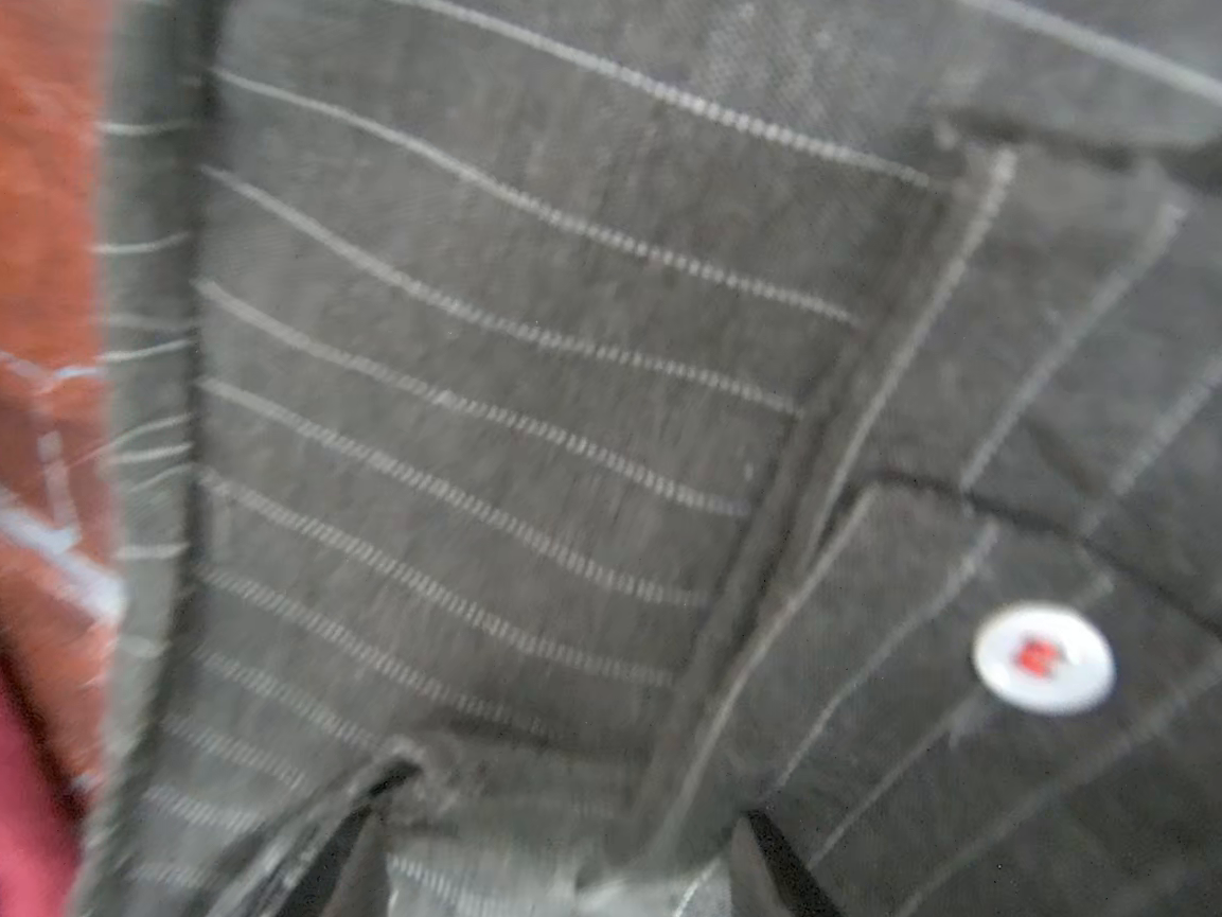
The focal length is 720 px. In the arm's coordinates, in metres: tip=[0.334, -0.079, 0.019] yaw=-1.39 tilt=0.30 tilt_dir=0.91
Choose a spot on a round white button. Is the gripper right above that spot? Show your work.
Round white button: at (1042, 662)
Going straight down, the gripper lands at: (559, 839)
Offset right in the picture ≈ 0.055 m
Offset up in the picture ≈ 0.032 m
Picture right, in the arm's axes = (cos(yaw), sin(yaw)) = (cos(-1.39), sin(-1.39)) = (0.180, -0.984)
Picture up, in the arm's axes = (-sin(yaw), cos(yaw)) = (0.984, 0.180)
Move = offset right · picture right + offset up · picture up = 0.055 · (0.180, -0.984) + 0.032 · (0.984, 0.180) = (0.041, -0.048) m
New position = tip + move = (0.334, -0.079) + (0.041, -0.048) = (0.375, -0.127) m
Length of the move = √(0.041² + (-0.048)²) = 0.063 m
Lined up (within 0.02 m)? 0.063 ≥ 0.02, so no
